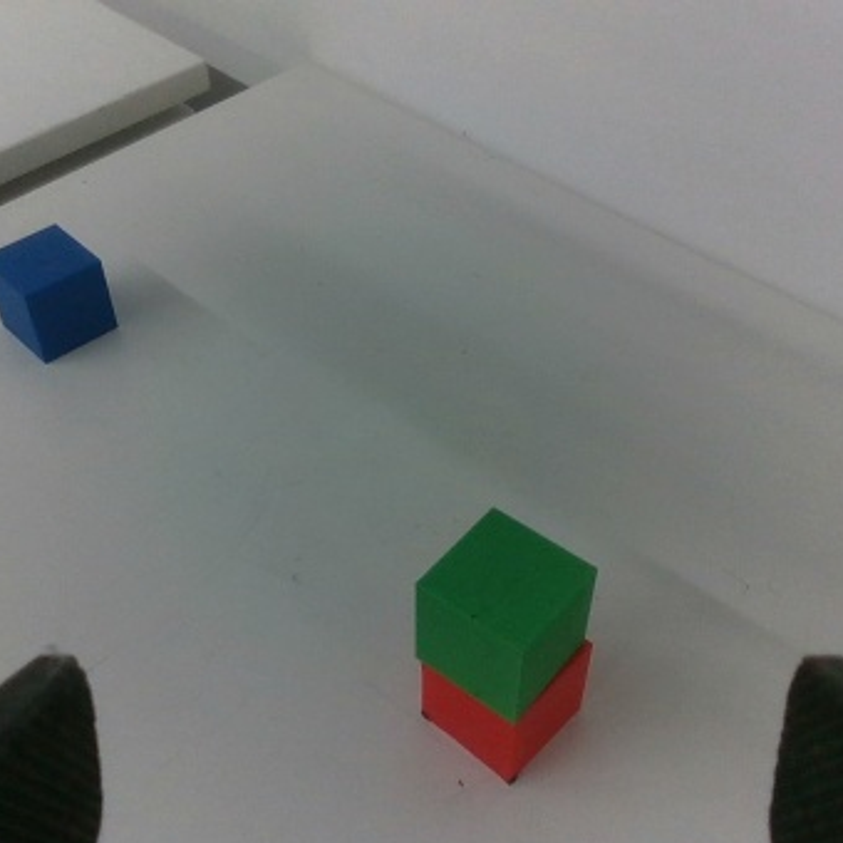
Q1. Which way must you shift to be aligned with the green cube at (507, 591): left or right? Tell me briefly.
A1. With the gripper as reference, the green cube at (507, 591) sits to the right.

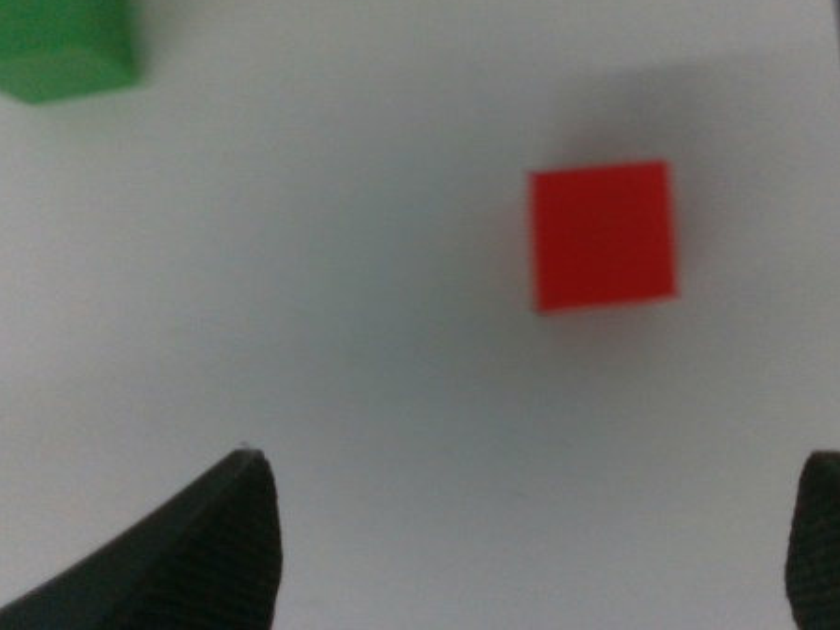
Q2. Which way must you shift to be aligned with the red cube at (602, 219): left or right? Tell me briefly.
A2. With the gripper as reference, the red cube at (602, 219) sits to the right.

